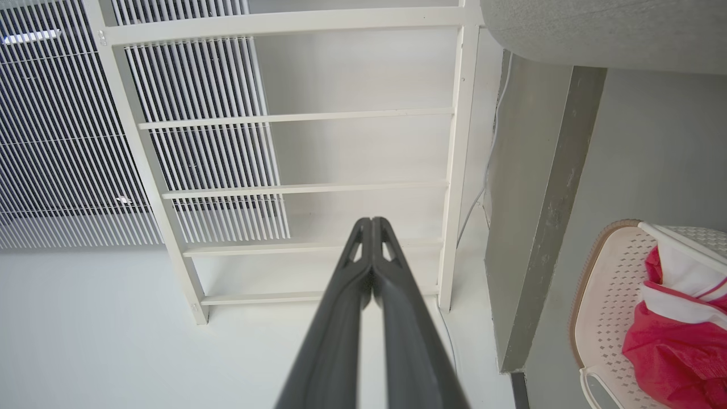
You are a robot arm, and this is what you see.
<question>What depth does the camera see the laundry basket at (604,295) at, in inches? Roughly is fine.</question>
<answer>The depth is 18 in.</answer>
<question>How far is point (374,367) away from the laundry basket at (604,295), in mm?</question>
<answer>Best guess: 697 mm.</answer>
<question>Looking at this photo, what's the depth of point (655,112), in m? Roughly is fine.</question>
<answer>Roughly 0.44 m from the viewpoint.</answer>
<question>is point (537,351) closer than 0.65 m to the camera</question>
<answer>no</answer>
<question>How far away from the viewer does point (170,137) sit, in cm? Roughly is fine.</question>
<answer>That's 76 cm.</answer>
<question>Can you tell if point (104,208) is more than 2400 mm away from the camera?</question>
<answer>no</answer>
